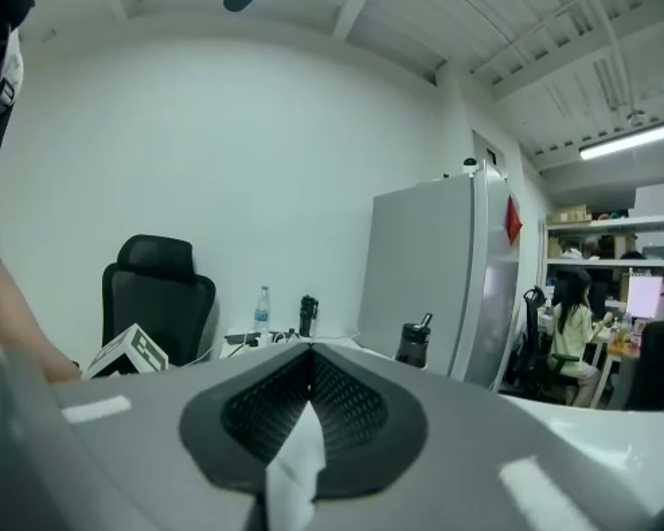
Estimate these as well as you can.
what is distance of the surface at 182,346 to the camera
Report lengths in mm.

713

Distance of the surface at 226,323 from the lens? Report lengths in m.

0.899

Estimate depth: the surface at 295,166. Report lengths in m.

0.954

